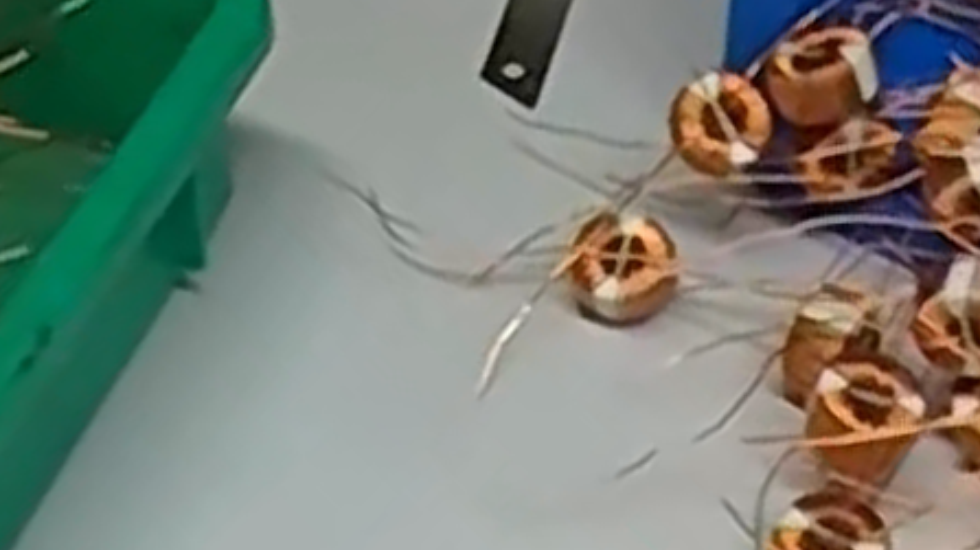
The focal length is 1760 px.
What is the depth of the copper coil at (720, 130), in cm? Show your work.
Edge pixels: (720, 69), (720, 178)
Real span ≈ 2.5 cm
Apparent span = 178 - 69 = 109 px
Distance from the camera = focal length · real span / apparent span = 1760 · 2.5 / 109 = 40.4 cm
